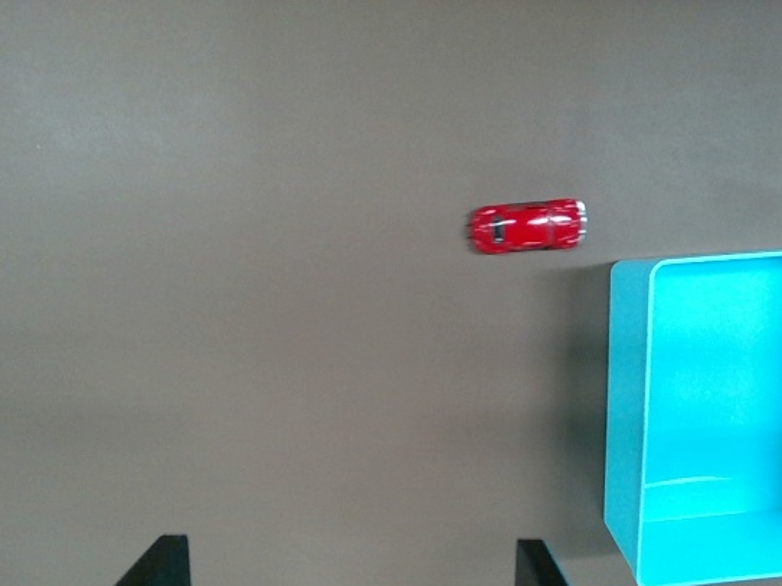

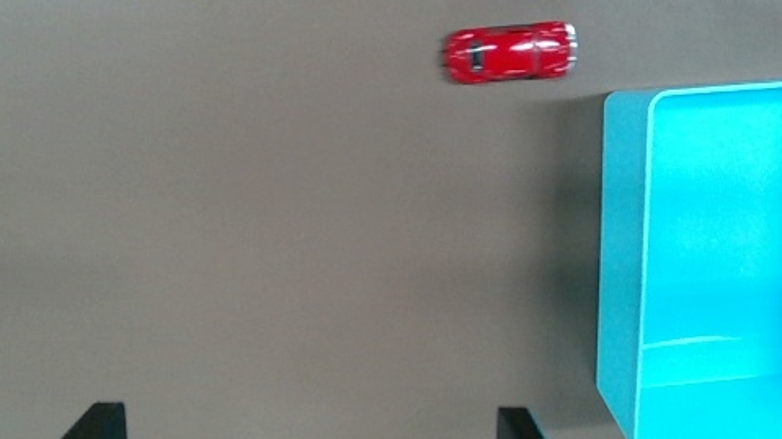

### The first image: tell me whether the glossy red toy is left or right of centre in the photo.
Right

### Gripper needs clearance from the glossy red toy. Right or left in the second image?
Left

